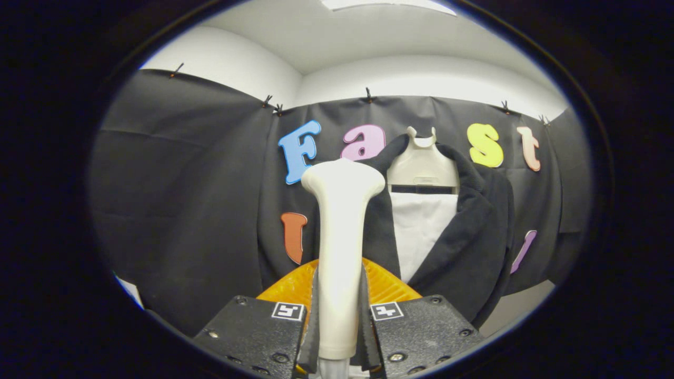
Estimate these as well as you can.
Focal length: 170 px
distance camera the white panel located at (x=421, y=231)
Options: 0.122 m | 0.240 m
0.240 m
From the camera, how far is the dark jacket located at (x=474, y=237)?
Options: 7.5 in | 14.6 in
7.5 in
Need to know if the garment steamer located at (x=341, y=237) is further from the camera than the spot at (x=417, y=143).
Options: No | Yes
No
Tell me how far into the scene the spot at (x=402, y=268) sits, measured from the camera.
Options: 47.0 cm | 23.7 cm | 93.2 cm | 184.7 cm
23.7 cm
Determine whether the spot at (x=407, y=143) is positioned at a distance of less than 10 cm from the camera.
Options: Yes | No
No
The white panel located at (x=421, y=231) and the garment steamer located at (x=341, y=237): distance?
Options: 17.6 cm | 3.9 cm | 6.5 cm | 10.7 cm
17.6 cm
